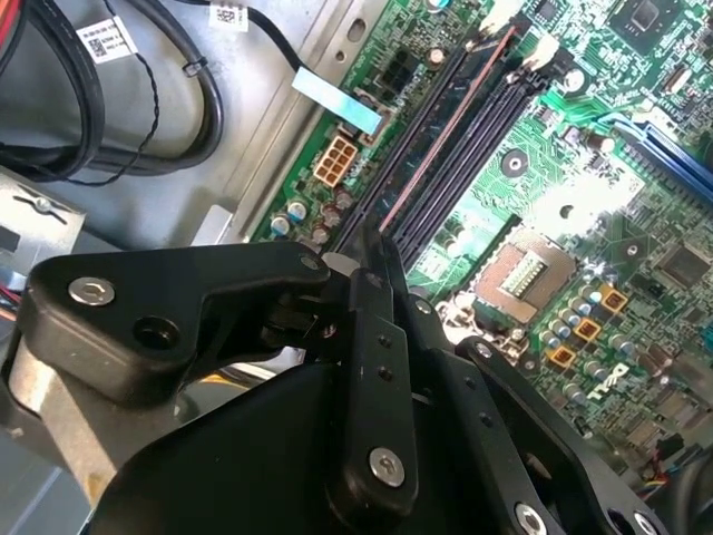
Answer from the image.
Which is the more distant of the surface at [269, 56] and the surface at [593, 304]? The surface at [593, 304] is further.
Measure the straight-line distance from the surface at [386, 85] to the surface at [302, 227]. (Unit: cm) Somewhere around 6.7 centimeters.
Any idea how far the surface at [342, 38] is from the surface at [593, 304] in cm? Best guess: 16.8 centimeters.
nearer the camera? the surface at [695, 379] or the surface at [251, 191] The surface at [251, 191] is in front.
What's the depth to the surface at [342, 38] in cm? About 17.7 centimeters.
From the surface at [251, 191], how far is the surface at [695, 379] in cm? Estimated: 24.7 centimeters.
